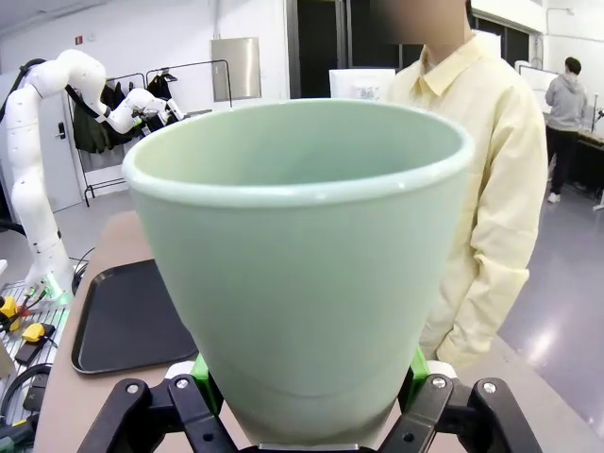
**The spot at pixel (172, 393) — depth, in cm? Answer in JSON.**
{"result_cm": 9.2}

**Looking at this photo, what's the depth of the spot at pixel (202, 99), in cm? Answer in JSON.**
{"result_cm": 387.0}

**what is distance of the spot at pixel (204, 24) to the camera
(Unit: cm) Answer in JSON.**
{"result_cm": 359.0}

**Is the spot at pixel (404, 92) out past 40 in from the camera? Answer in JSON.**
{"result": false}

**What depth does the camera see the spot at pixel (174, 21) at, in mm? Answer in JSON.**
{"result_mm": 3455}

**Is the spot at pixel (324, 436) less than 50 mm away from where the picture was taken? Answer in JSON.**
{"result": false}

